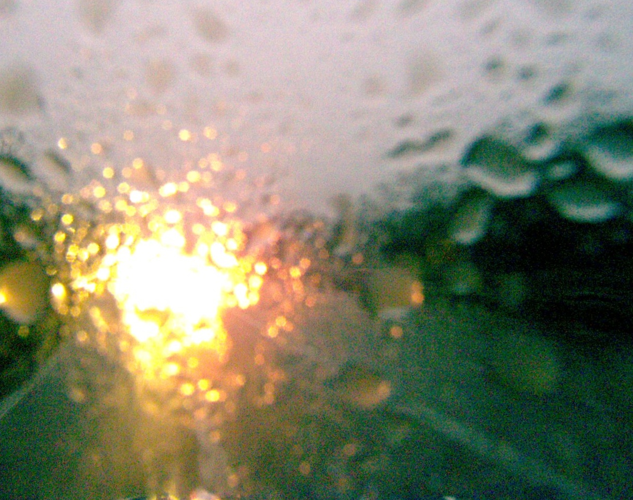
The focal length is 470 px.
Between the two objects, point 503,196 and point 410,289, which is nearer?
point 410,289

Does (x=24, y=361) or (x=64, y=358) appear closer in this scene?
(x=24, y=361)

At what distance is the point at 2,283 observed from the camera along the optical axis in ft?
81.5

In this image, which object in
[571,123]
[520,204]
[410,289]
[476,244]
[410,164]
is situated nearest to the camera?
[410,289]

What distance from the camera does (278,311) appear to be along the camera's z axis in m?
14.5

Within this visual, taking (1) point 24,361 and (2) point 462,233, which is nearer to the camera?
(1) point 24,361

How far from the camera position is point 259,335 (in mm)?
9966

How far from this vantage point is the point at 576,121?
42.5 metres

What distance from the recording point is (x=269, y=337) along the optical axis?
9.64 meters

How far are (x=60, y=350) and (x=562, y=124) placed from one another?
45.8 m

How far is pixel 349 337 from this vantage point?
10198 millimetres

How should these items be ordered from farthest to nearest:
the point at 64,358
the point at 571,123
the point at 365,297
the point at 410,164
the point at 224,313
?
the point at 410,164
the point at 571,123
the point at 365,297
the point at 224,313
the point at 64,358

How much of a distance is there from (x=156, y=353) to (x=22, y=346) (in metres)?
2.40

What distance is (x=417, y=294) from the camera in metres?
21.5

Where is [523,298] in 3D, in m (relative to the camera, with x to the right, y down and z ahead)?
(5.72, 1.43, 15.38)

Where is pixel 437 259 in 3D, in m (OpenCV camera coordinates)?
(10.69, 0.95, 48.40)

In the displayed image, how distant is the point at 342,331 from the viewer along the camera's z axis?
10.9m

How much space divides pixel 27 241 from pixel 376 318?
102ft

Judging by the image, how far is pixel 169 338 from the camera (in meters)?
8.70

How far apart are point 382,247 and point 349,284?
51336mm

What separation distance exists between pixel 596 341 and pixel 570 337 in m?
0.47

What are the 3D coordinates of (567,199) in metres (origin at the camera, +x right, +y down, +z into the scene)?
(19.43, -3.98, 43.99)

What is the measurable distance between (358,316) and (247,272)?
33.0 m
